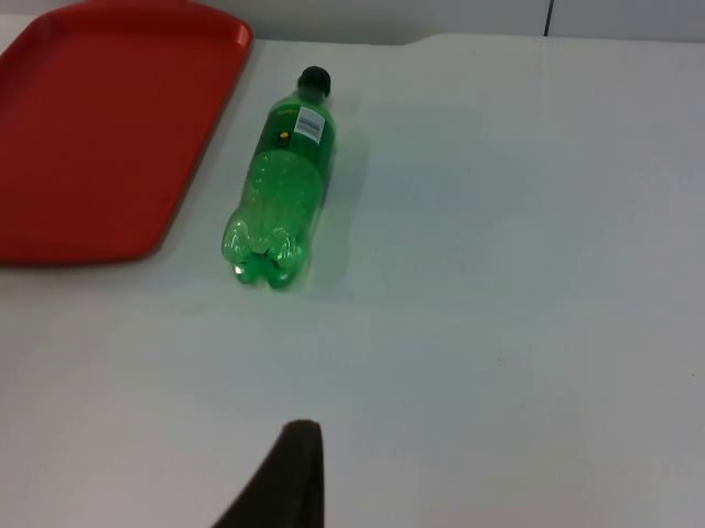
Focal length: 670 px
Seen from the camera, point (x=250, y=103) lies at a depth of 66.3 centimetres.
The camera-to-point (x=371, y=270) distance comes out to 51.7 centimetres.
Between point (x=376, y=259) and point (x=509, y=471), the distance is 19.2 centimetres.
